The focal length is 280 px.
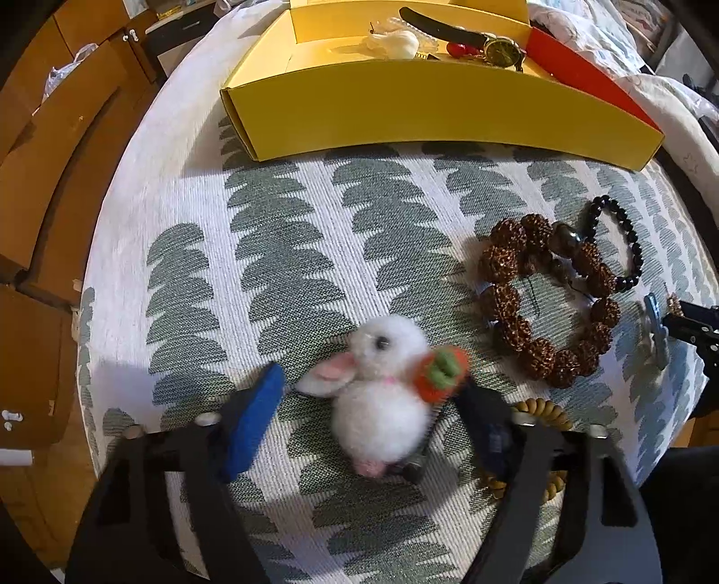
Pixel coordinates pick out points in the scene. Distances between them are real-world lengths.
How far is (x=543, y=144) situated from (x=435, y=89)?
8.8 centimetres

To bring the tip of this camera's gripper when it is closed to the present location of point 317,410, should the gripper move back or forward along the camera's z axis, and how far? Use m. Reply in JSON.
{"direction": "back", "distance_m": 0.023}

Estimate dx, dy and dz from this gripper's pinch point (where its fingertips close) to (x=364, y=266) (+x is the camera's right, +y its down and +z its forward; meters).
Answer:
(0.002, -0.047, 0.001)

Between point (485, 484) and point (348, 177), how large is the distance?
0.172 metres

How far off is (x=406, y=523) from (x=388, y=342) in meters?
0.079

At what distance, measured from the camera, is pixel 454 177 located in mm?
150

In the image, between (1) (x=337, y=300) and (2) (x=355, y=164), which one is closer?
(1) (x=337, y=300)

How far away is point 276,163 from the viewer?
0.490ft

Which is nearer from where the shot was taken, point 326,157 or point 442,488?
point 442,488

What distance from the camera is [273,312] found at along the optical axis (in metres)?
0.123

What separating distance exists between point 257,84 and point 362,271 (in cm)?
10.7

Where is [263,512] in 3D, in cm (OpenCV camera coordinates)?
(-4.1, 9.3, 8.5)

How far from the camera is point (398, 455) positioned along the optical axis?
0.264ft

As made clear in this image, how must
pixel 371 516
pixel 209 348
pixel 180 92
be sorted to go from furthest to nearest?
1. pixel 180 92
2. pixel 209 348
3. pixel 371 516

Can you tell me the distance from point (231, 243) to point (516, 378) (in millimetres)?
158

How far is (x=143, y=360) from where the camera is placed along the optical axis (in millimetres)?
110

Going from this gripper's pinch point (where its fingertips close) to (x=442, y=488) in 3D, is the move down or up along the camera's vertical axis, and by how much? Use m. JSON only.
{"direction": "down", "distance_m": 0.048}

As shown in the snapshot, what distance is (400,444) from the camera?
0.262ft

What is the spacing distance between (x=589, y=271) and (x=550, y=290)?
1.08 inches

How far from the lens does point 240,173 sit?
0.147 meters

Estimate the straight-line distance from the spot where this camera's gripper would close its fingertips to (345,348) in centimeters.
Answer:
1.7

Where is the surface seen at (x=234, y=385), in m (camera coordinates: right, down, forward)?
(-0.056, 0.041, 0.110)

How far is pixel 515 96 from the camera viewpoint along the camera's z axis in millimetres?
107

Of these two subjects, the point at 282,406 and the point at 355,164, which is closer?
the point at 282,406

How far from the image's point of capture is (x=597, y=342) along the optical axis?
106 mm

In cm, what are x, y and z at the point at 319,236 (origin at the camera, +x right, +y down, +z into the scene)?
(-2.1, -2.8, 13.5)

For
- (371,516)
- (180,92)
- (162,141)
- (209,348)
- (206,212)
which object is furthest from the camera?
(180,92)
